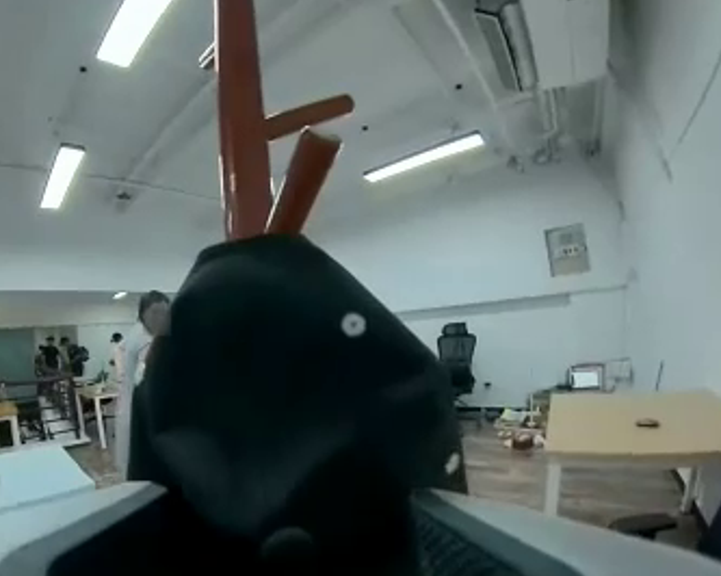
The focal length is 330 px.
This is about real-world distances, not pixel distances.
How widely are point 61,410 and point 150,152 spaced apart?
4.173 meters

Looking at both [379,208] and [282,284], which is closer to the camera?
[282,284]

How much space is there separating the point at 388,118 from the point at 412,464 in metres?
3.921

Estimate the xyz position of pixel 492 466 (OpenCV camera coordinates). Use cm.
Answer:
(122.6, 153.4, 263.9)

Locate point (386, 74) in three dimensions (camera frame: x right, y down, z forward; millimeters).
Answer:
(305, -1981, 2846)

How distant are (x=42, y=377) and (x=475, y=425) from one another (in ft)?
20.123

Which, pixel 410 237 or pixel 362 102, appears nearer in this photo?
pixel 362 102

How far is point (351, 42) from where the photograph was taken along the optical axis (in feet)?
7.877

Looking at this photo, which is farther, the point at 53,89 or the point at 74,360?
the point at 74,360

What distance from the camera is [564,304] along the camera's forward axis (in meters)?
3.754

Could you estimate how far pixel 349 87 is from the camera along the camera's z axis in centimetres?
295.3

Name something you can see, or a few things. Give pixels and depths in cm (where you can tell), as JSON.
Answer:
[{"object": "coat stand", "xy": [237, 98], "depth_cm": 18.8}, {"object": "black cap", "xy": [282, 462]}]

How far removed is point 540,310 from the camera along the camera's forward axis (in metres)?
3.871

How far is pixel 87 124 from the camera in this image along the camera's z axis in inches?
97.70

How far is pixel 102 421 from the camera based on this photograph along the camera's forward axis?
330.0 cm

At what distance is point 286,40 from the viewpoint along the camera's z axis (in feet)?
7.240

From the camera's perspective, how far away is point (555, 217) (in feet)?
12.667

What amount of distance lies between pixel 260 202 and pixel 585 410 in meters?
1.972
